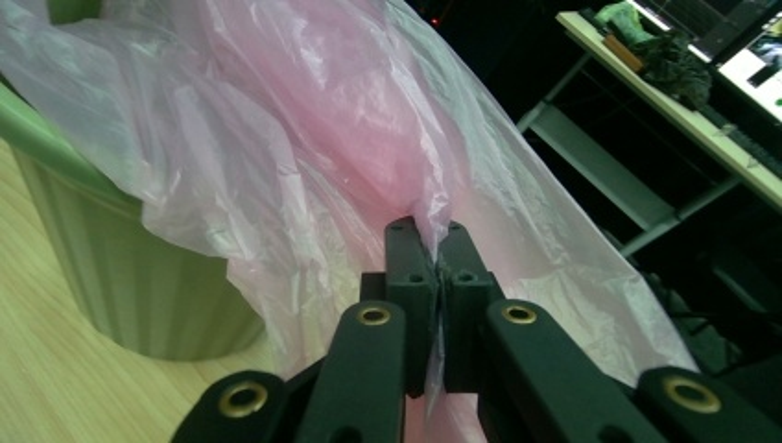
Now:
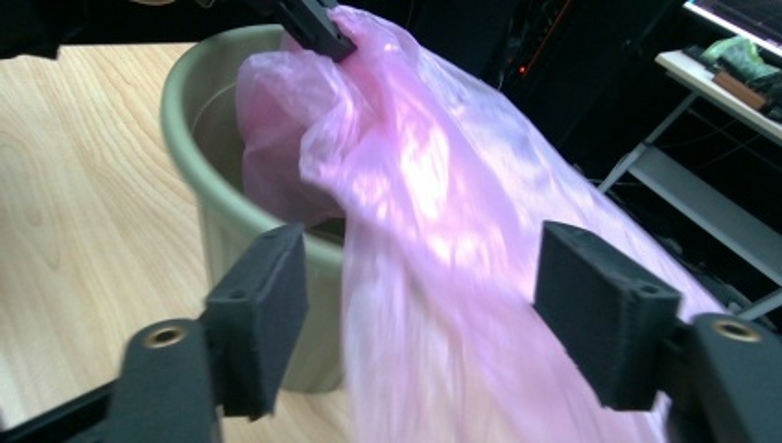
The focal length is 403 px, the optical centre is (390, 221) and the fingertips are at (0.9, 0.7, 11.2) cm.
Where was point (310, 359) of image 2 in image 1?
[189, 328]
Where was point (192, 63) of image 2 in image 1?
out of view
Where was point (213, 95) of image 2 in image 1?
out of view
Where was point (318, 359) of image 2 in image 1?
[200, 323]
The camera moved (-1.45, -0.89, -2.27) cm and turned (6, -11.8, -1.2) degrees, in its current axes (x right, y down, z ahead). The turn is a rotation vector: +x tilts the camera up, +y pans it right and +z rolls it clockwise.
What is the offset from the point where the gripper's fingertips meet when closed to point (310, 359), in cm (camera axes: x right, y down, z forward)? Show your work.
Same point in image 1: (189, 328)
Lens distortion: small
Without the rotation = (189, 328) rotated by (-6, 11.8, 1.2) degrees = (277, 361)
Parallax in x = 277 - 310 = -33 px
Pixels from centre = 277 - 390 = -113 px
Depth = (focal length × move right - pixels from centre × move ahead) / parallax = (403 × (-1.45) - (-113) × (-2.27)) / (-33) = (-584.35 - 256.51) / (-33) = -840.86 / (-33) = 25.5 cm
Right of the camera = (x - centre x) × depth / focal length = (310 - 390) × 25.5 / 403 = -5.1 cm
Down from the camera = (y - centre y) × depth / focal length = (359 - 221) × 25.5 / 403 = 8.7 cm
From the fingertips = (right, down, depth) - fingertips = (-5.1, 8.7, 25.5) - (0.9, 0.7, 11.2) = (-6.0, 8.0, 14.3) cm
Would closing now pinch that exact spot? no
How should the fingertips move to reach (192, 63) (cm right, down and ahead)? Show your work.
Same point in image 1: out of view, so can't triangulate
Depth by eye ≈ 20.6 cm
Right of the camera = (x - centre x) × depth / focal length = (192 - 390) × 20.6 / 403 = -10.1 cm
Down from the camera = (y - centre y) × depth / focal length = (63 - 221) × 20.6 / 403 = -8.1 cm
From the fingertips = (right, down, depth) - fingertips = (-10.1, -8.1, 20.6) - (0.9, 0.7, 11.2) = (-11.0, -8.8, 9.4) cm
Would closing now pinch that exact spot? no
